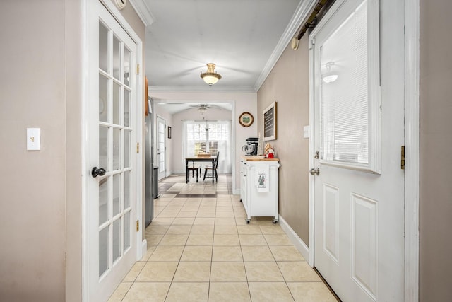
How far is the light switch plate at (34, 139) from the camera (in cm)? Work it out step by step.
Edge pixels: (33, 127), (33, 150)
Actual size ≈ 11.5 cm
Size in the image = 150 - 127 = 23 px
Focal length ≈ 220 px
Depth = focal length * actual size / size in the image = 220 * 11.5 / 23 = 110.0 cm
